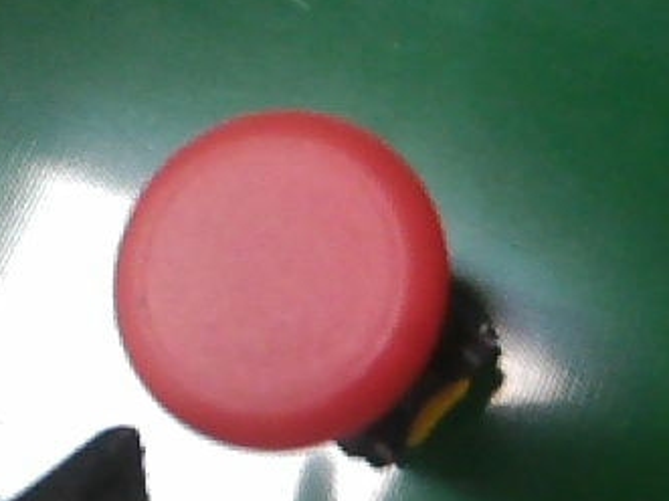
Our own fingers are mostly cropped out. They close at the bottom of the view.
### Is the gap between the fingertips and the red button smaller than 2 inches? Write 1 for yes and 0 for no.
1

